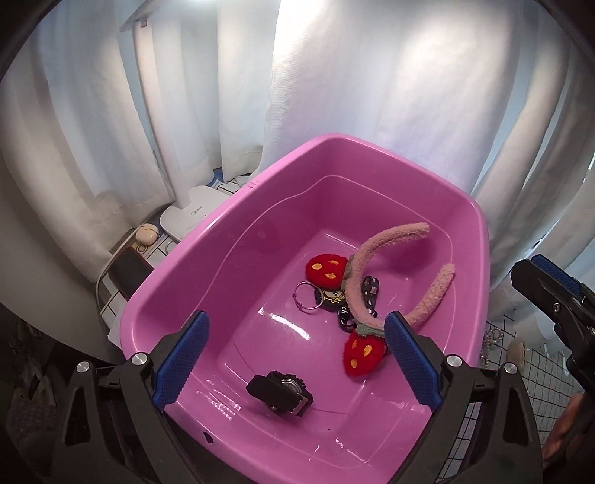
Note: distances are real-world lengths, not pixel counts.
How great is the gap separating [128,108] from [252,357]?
412mm

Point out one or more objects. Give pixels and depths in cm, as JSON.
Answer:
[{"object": "black patterned strap", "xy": [368, 294], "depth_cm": 34.4}, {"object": "black watch", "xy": [281, 393], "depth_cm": 18.7}, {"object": "dark phone", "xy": [128, 272], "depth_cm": 34.6}, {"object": "pink plastic tub", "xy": [208, 238], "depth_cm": 18.5}, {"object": "earbud case", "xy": [146, 235], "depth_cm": 38.1}, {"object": "white desk lamp", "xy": [190, 209], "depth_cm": 42.2}]

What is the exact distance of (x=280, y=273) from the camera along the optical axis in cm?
35.8

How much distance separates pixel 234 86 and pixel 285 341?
0.415m

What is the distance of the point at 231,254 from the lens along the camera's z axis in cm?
22.7

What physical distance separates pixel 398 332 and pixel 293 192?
0.223 m

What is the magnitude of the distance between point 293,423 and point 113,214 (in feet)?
1.537

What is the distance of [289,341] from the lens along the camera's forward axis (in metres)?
0.306

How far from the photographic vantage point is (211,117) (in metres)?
0.404

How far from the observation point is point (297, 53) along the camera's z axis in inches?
7.29

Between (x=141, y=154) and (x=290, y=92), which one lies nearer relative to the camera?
(x=290, y=92)

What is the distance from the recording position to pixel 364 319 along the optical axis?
28.6 cm

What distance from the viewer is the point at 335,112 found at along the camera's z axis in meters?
0.290

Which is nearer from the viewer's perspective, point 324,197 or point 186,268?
point 186,268

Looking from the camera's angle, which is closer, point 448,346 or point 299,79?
point 448,346

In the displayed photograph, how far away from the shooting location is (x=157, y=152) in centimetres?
31.3

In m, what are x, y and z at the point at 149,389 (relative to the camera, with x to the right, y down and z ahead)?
(-0.048, 0.046, 0.052)

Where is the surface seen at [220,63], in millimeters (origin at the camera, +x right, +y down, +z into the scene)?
(-125, -297, 266)
